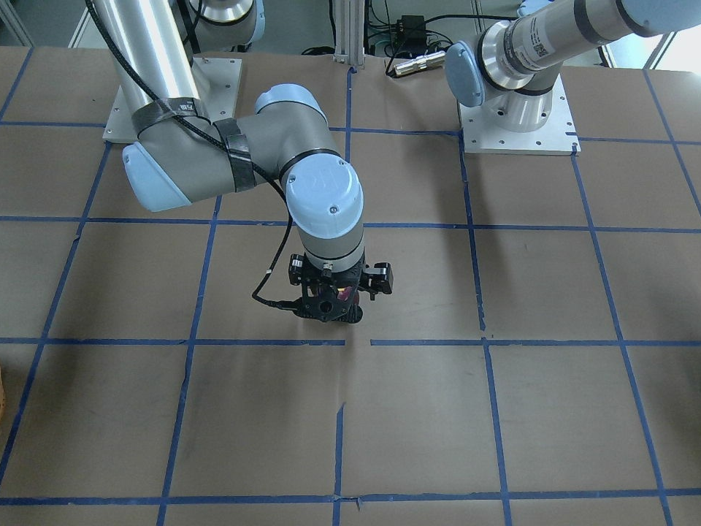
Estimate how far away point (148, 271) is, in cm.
90.3
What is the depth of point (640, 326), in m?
0.90
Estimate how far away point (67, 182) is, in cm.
99.0
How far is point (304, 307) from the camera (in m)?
0.63
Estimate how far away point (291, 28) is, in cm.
229.3
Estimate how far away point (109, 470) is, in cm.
73.8
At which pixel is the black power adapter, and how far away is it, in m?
(409, 33), 2.286 m
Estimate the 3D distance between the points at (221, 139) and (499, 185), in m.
0.65
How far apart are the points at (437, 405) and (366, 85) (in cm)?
73.7
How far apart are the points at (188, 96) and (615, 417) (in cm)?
76.3
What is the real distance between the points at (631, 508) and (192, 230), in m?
0.86
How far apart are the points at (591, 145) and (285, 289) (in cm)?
72.3
